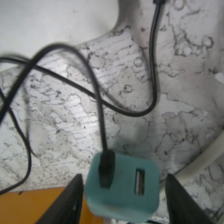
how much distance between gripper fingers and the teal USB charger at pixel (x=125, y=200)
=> Roughly 12 mm
